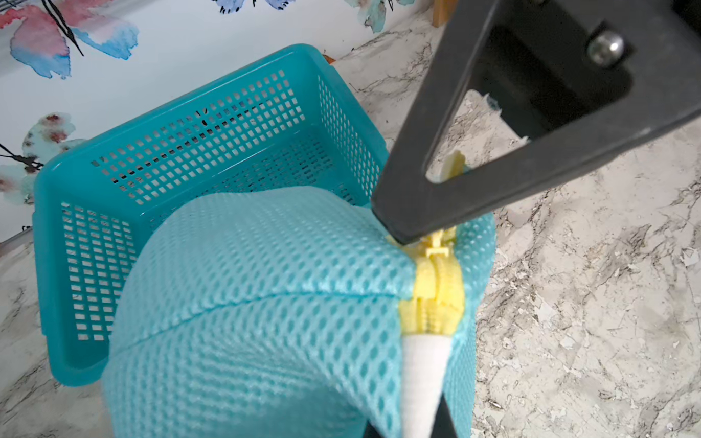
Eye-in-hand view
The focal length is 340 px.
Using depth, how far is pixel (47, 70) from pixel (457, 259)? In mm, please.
Looks like 550 mm.
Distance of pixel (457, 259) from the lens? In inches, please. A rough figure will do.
It's 3 in away.
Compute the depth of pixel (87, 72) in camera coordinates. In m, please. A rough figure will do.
Close to 0.47 m.
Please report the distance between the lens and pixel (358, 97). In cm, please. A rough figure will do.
Close to 55 cm.
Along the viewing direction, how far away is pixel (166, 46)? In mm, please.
It's 489 mm away.
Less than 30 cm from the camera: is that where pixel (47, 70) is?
nope
